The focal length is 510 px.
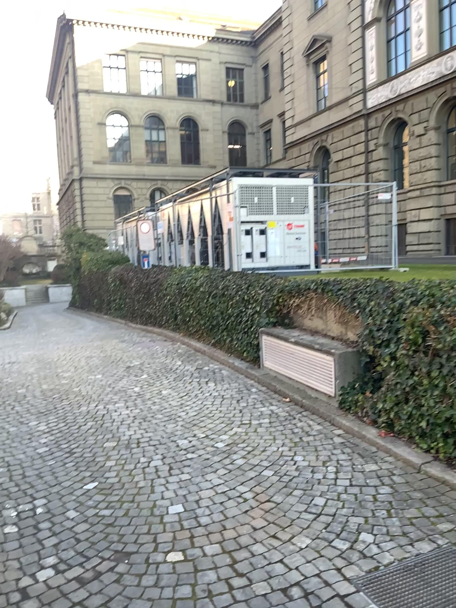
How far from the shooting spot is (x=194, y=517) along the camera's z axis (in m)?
3.14

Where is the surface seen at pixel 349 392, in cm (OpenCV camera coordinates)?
(114, 89, 474)

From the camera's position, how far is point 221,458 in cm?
400

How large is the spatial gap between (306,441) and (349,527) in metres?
1.30

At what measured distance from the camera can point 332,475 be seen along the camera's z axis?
3578 mm

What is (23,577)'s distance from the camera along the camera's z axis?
2.65 meters

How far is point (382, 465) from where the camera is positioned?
3658mm

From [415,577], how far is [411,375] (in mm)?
1743

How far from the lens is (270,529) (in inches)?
116

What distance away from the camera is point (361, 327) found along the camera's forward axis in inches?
190

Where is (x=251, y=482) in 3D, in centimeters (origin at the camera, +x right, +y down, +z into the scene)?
(17, 130, 357)

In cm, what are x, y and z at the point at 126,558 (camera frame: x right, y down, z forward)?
(-55, 143, 277)

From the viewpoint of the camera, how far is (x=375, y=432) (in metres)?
4.22

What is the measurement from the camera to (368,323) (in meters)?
4.69
